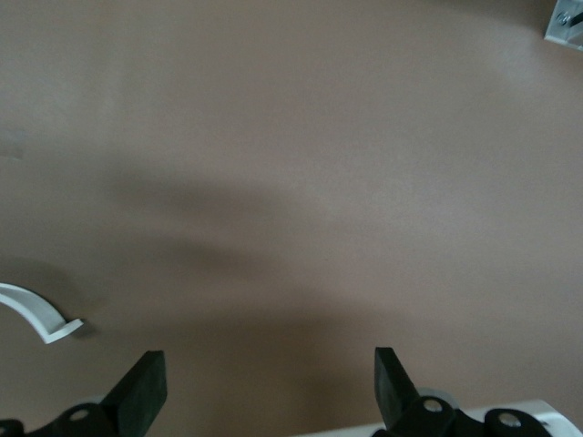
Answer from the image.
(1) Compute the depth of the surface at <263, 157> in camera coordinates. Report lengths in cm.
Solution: It's 35 cm away.
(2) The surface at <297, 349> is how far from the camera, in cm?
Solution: Its depth is about 38 cm.
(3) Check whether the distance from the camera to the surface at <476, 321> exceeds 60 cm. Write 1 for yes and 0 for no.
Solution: 0
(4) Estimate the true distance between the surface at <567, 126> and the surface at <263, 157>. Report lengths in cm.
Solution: It comes to 31 cm.
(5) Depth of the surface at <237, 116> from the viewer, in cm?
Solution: Roughly 35 cm from the viewpoint.
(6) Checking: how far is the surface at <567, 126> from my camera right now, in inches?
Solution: Estimated at 14 in.
